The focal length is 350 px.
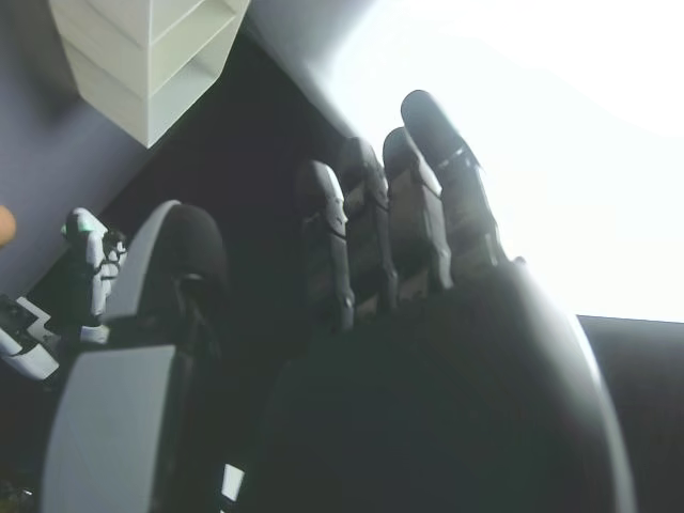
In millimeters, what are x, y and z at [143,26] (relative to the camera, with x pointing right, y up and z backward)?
(-118, 131, -183)

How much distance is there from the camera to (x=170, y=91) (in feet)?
1.17

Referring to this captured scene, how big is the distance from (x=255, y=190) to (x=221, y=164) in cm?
9.3

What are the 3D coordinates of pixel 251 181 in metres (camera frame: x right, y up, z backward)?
(-0.257, 0.207, -0.792)

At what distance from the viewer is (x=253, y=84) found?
2.420ft

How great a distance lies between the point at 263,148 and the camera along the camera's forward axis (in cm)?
77.2

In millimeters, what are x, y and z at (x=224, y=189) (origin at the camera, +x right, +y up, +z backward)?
(-319, 189, -798)

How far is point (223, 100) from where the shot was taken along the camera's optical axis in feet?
2.46

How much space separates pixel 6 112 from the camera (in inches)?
9.90

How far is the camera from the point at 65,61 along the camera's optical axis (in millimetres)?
264

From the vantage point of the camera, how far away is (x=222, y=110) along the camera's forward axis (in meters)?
0.75

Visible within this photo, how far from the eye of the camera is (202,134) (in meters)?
0.77

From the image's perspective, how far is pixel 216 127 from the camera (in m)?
0.77

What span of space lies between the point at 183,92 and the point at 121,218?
1.939 feet
